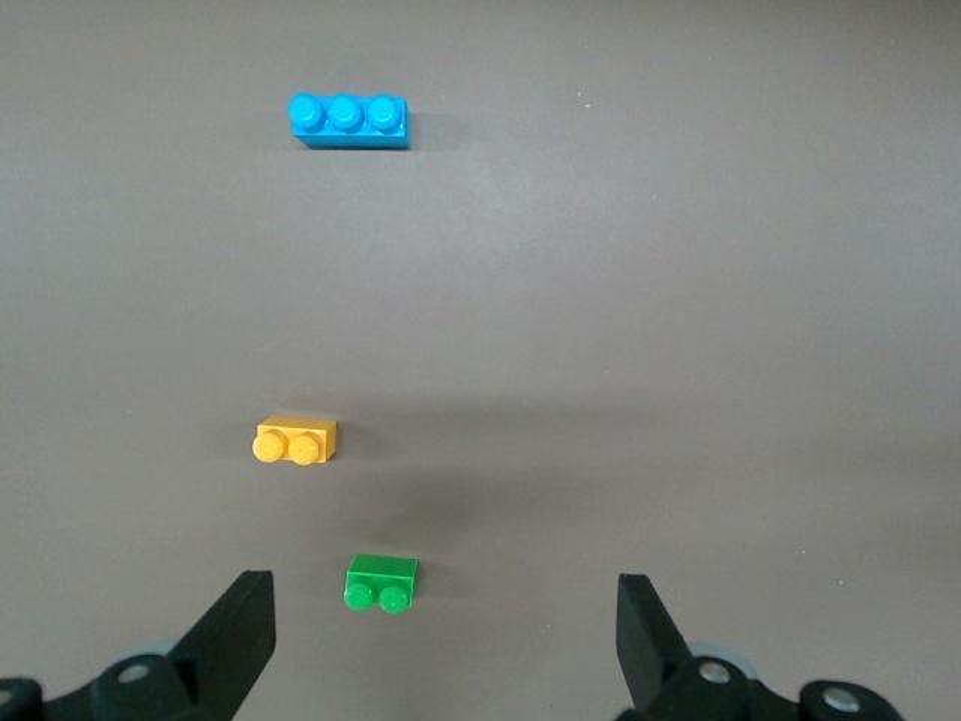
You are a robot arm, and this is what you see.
In the tool frame, the block seen at <325, 120> is offset from the fingertips by 12 cm to the left, 24 cm up and 33 cm forward.
The lateral move that lines the hand up with the green two-stud brick seen at <379, 579> is 9 cm to the left.
The green two-stud brick seen at <379, 579> is at a depth of 54 cm.
